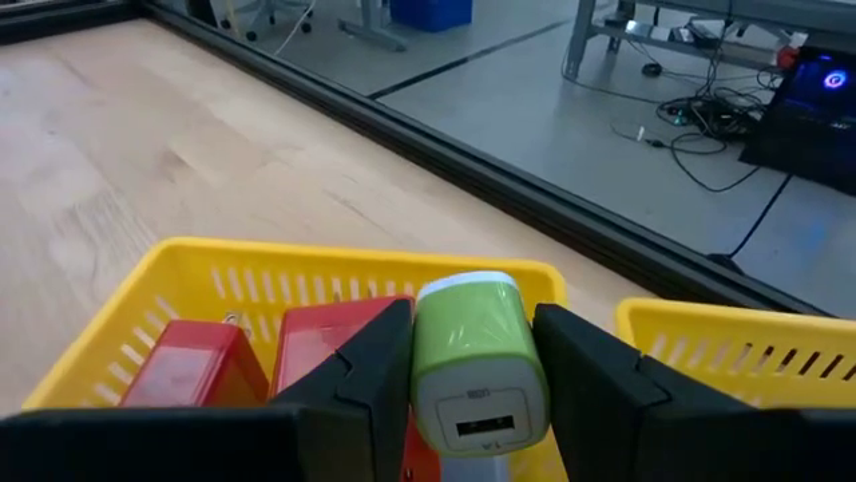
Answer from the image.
Q: If the small green-and-white charger block at (x=479, y=396) were exchanged with the red plug block at (x=201, y=372), would the small green-and-white charger block at (x=479, y=396) have to travel rightward in the camera's view?
A: no
Q: Placing a thin print of this photo face up on a lightbox and looking down, which side would the red plug block at (x=201, y=372) appear on: left or right?
A: left
Q: If the small green-and-white charger block at (x=479, y=396) is ranked as more distant from the camera than the red plug block at (x=201, y=372), is that ranking wrong or correct?
A: wrong
Q: If the gripper traveled in a straight line from the camera to each object, which trip would be longer, the small green-and-white charger block at (x=479, y=396) or the red plug block at (x=201, y=372)?
A: the red plug block
